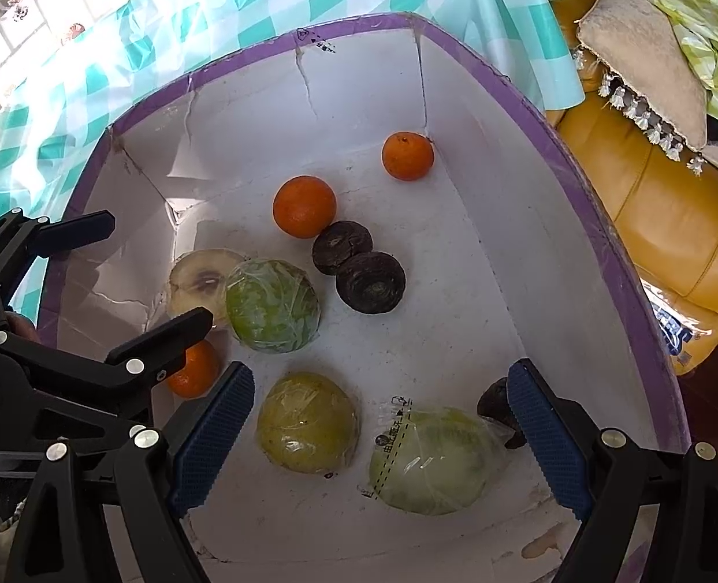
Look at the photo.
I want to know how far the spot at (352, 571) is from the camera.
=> 16.2 cm
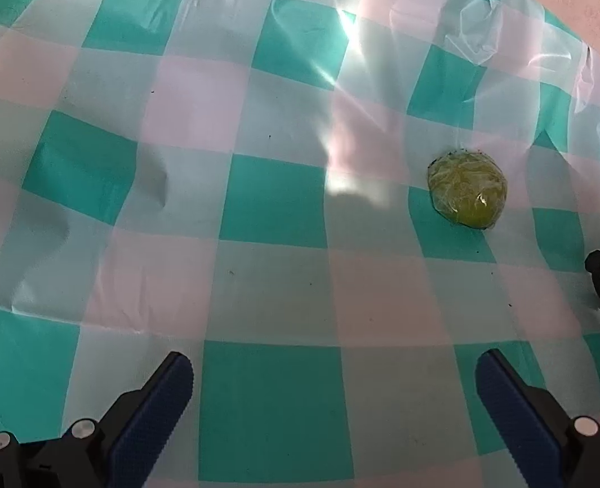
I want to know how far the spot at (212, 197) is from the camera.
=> 18.6 cm
